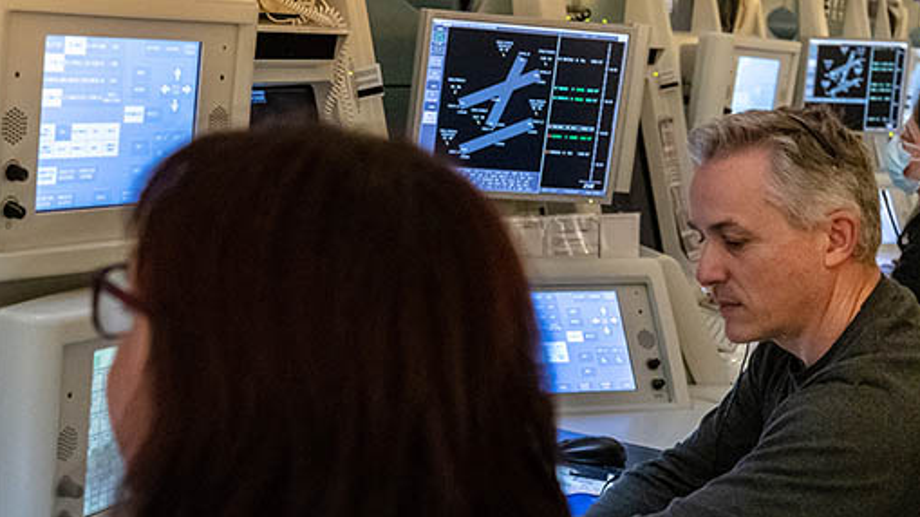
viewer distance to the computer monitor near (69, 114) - 203.3 cm
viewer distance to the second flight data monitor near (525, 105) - 332.4 cm
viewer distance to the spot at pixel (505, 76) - 329.3 cm
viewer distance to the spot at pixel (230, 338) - 116.9 cm
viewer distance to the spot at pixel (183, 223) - 119.9 cm
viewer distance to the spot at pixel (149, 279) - 120.2 cm
